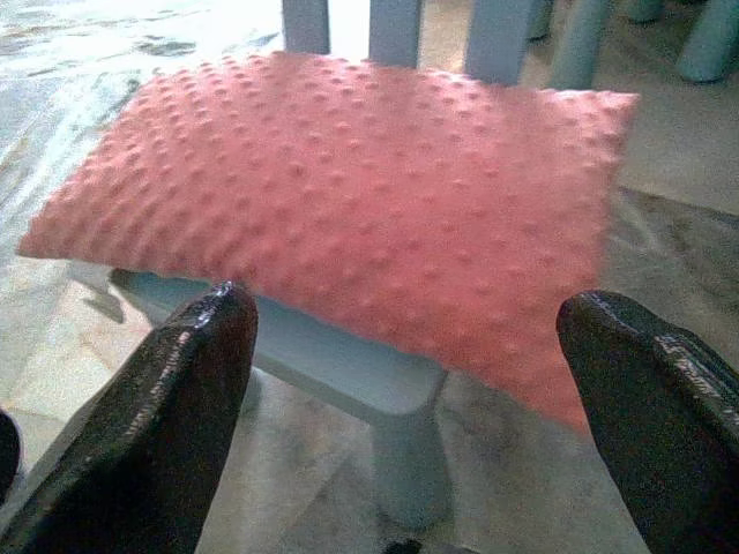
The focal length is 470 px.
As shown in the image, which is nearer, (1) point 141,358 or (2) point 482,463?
(1) point 141,358

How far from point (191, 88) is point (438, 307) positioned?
28.6 cm

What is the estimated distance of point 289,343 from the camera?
1.056ft

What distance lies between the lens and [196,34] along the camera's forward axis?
1257 millimetres

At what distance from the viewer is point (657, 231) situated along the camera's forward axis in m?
0.75

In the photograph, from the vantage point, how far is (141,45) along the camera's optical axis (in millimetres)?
1256

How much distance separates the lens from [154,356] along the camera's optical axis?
0.224 ft

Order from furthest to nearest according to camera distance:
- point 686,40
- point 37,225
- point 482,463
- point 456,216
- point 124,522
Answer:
point 686,40 > point 482,463 > point 37,225 > point 456,216 > point 124,522

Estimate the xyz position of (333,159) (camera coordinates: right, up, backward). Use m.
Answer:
(-0.023, 0.073, -0.299)

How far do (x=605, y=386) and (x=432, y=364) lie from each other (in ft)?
0.71

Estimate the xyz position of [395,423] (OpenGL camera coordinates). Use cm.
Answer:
(1.6, -9.3, -29.5)

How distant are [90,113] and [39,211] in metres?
0.88

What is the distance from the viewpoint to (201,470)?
0.240ft

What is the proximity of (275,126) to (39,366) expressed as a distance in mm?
614

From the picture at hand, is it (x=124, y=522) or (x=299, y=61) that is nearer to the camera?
(x=124, y=522)

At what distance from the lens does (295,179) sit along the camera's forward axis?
0.29 m

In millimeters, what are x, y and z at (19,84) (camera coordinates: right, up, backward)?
(-893, 486, -1202)

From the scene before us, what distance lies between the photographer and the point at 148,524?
6.1 cm

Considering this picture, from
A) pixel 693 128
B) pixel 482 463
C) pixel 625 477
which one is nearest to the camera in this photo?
pixel 625 477

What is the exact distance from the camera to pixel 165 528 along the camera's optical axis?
0.06 meters

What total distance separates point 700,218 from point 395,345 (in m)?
0.73

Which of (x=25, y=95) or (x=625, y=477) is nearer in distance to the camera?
(x=625, y=477)

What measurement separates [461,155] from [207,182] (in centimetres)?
16.3
